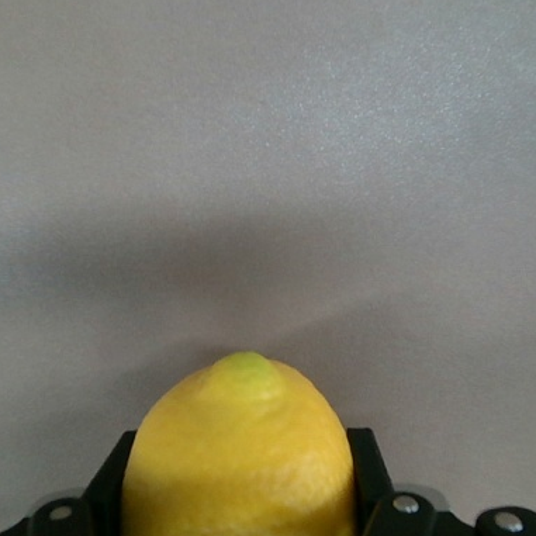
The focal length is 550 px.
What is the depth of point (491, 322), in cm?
17.7
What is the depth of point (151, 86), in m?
0.17
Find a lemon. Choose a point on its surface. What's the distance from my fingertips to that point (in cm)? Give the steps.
Where the fingertips would meet: at (247, 453), depth ≈ 16.4 cm
Lemon: at (241, 481), depth ≈ 11.7 cm
Ahead = object depth - fingertip depth = 11.7 - 16.4 = -4.7 cm
Right of the fingertips ≈ 0.2 cm
Down from the fingertips ≈ -1.1 cm
Straight-line distance = √(ahead² + right² + down²) = √((-4.7)² + 0.2² + (-1.1)²) = 4.8 cm
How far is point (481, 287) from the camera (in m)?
0.18
